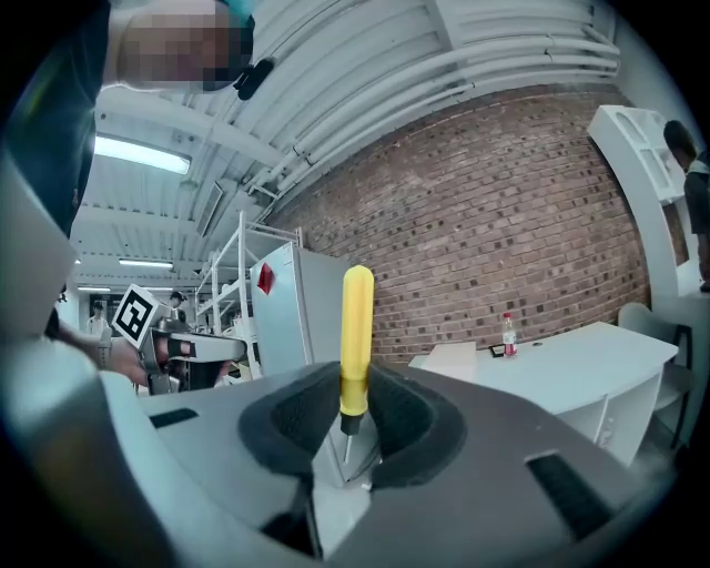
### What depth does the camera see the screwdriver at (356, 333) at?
106 mm.

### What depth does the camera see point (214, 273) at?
1681 mm.

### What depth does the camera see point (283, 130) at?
1327 mm.

